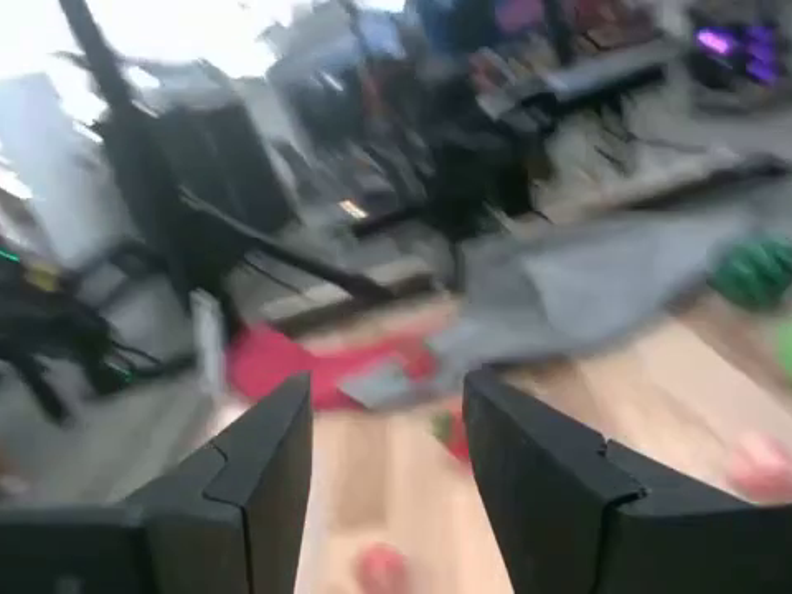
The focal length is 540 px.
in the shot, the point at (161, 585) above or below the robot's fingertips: Below.
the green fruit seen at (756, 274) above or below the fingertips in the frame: Above.
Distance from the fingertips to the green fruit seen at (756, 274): 0.43 metres.
